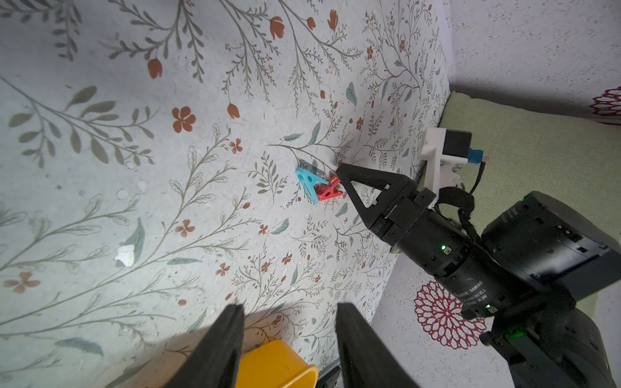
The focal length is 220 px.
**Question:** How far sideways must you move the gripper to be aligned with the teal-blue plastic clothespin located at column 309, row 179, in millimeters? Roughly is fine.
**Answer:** Right 16mm.

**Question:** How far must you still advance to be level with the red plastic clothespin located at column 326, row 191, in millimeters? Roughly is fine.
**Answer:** About 187mm.

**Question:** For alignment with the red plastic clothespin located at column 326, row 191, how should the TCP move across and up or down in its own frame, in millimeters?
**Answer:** Right 40mm, down 37mm.

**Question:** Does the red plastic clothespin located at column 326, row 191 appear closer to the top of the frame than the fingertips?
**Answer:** Yes.

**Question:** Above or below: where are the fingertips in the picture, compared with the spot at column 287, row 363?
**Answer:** Above.

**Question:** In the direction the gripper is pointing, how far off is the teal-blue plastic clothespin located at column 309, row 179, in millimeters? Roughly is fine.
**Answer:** About 166mm.

